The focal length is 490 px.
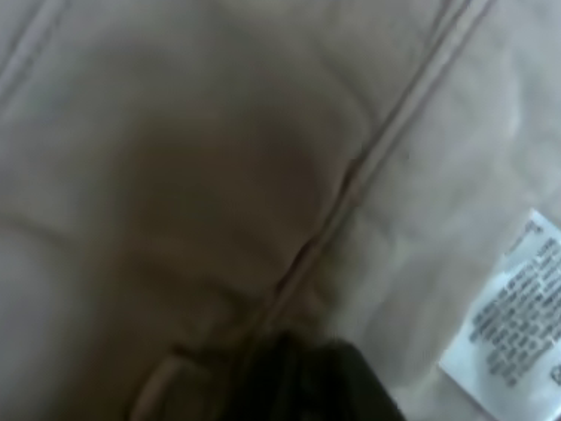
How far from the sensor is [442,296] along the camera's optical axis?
0.108 m

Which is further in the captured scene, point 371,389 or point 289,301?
point 289,301

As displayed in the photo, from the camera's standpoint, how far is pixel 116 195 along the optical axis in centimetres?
10.2

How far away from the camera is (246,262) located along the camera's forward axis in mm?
104

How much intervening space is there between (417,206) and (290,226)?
0.028m

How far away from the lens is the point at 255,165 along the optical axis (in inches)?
4.07

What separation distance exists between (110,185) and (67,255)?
0.64 inches

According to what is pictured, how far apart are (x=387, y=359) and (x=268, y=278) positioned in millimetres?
32

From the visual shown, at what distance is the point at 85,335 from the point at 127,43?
60 millimetres

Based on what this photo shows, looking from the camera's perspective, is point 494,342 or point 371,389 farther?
point 494,342

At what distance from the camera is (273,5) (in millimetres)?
99

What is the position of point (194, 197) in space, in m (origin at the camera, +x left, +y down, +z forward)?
(0.018, -0.003, 0.103)

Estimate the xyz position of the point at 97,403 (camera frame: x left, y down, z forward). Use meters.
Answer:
(0.037, 0.040, 0.104)

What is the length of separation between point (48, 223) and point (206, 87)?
42mm

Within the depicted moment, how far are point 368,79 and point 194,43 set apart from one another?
0.037 metres

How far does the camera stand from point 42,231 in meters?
0.100

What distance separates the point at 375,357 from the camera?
10.7cm

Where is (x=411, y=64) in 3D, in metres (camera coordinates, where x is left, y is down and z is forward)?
(-0.028, -0.032, 0.102)

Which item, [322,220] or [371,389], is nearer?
[371,389]

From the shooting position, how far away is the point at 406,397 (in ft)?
0.361

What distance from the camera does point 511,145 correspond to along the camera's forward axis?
10.5 centimetres
